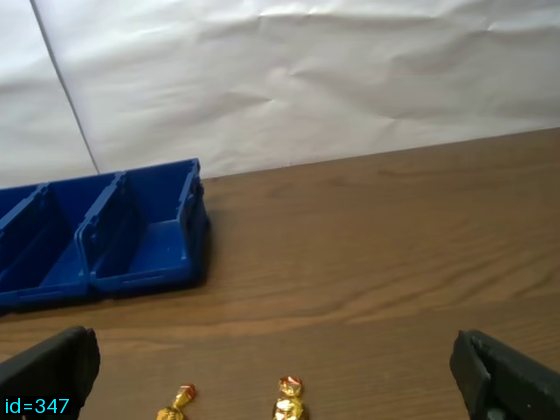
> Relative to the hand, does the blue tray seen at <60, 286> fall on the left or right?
Left
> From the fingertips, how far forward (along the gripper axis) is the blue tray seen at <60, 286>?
213 millimetres
